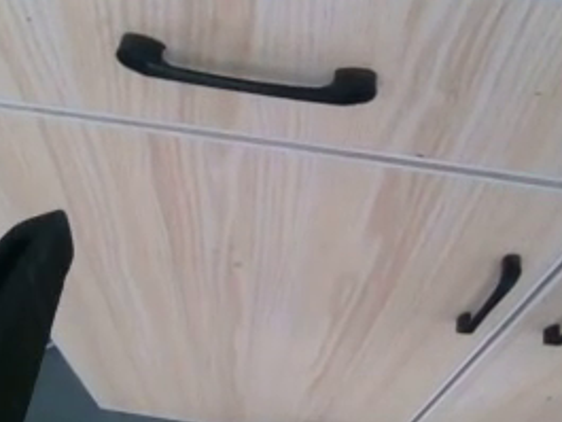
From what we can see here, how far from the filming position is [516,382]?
2.307ft

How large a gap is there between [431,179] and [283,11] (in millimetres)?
148

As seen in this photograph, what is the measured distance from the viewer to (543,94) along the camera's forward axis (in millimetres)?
350

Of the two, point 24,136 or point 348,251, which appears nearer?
point 24,136

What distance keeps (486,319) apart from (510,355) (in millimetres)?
87

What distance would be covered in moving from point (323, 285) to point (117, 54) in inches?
10.90

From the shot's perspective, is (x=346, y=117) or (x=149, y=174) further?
(x=149, y=174)

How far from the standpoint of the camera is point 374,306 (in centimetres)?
58.8

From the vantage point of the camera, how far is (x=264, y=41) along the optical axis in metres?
0.347

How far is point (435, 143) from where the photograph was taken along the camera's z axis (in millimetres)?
394

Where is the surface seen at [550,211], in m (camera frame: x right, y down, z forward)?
(0.168, 0.000, 0.435)

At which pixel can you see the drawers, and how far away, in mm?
[244, 185], 455 mm

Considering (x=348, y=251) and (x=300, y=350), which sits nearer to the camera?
(x=348, y=251)

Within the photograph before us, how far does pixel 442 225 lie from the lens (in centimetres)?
46.6

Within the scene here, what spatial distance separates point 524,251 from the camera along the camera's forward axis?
48.3 centimetres

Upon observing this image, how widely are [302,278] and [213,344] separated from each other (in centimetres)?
19.2

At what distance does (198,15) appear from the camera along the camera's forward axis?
338 mm

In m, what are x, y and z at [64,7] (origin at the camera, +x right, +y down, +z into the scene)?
(-0.104, -0.097, 0.344)
